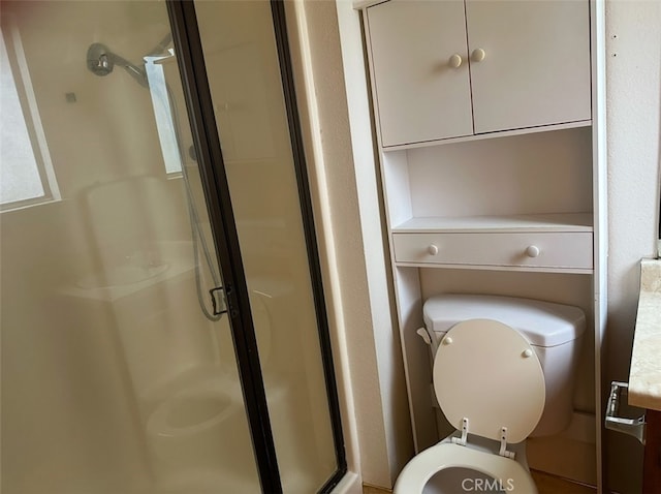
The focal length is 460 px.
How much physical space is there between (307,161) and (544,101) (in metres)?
0.72

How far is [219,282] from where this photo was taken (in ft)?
4.29

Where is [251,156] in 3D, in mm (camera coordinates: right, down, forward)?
(-240, -274, 1381)

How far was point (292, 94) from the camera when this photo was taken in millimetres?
1461

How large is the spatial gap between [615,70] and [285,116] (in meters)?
0.96

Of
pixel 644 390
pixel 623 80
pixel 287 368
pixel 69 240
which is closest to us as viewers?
pixel 644 390

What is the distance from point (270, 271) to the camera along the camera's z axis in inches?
57.6

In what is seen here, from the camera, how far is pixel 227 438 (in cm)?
138

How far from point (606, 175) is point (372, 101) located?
75 centimetres

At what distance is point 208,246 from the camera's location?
1278mm

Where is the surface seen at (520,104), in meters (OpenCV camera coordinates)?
(0.53, -0.40, 1.28)

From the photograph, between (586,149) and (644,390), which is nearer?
(644,390)

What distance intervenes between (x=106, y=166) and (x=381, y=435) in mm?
1286

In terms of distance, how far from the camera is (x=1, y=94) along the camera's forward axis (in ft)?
2.95

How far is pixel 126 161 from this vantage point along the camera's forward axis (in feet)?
3.70

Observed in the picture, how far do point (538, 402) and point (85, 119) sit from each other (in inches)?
57.3

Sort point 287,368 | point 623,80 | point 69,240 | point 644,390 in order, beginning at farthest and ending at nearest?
point 287,368 > point 623,80 > point 69,240 > point 644,390

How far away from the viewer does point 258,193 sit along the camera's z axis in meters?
1.41

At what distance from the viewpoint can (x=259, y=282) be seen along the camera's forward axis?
4.70ft

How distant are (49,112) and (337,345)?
111 cm

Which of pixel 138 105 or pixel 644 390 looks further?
pixel 138 105

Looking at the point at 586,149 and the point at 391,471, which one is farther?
the point at 391,471

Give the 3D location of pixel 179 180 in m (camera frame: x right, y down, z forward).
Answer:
(-0.41, -0.18, 1.22)
